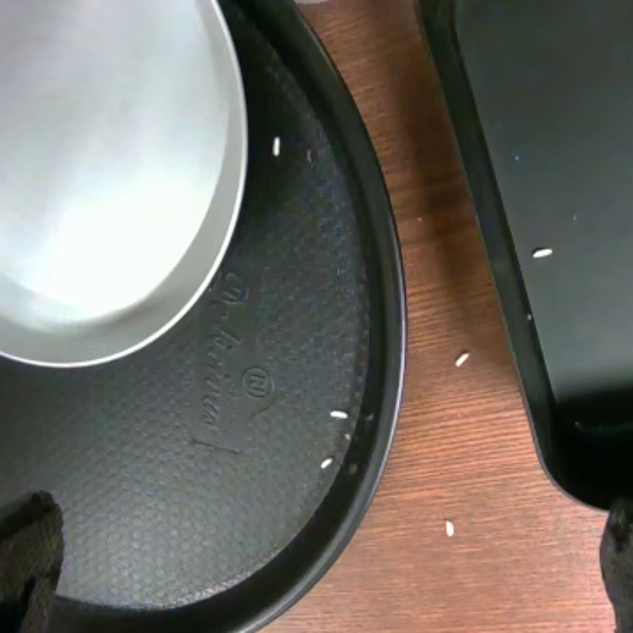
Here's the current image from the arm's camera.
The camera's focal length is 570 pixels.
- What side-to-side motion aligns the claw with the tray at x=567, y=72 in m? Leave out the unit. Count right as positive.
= +0.077
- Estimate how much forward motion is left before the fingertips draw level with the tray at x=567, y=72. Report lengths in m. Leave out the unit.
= 0.130
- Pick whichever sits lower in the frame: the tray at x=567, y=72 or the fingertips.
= the fingertips
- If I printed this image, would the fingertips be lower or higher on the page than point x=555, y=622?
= higher
